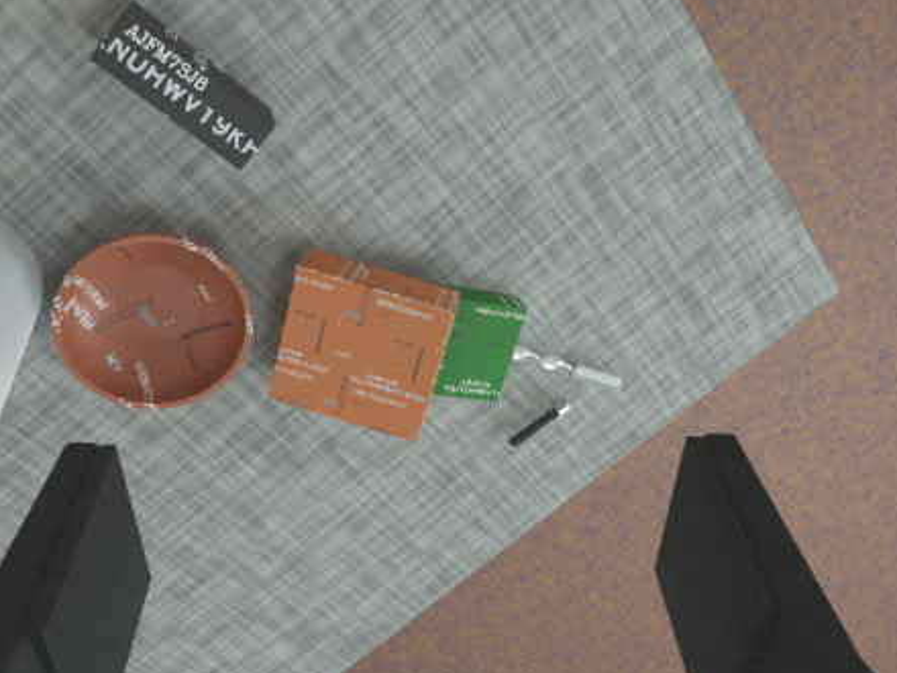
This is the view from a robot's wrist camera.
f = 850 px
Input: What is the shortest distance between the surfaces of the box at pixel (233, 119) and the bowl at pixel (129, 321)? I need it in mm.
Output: 44
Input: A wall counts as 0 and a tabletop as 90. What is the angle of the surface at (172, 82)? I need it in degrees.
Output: 90
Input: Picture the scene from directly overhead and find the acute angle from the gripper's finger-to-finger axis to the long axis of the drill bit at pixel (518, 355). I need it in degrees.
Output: 24
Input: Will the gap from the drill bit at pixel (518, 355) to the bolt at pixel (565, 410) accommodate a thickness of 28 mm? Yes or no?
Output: No.
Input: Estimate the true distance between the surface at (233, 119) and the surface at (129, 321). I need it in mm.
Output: 132
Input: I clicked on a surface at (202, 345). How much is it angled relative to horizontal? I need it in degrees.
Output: 34
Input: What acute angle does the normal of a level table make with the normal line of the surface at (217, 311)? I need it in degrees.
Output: 32
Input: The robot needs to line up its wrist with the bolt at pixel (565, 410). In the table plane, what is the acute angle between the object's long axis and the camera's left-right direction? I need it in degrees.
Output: 34
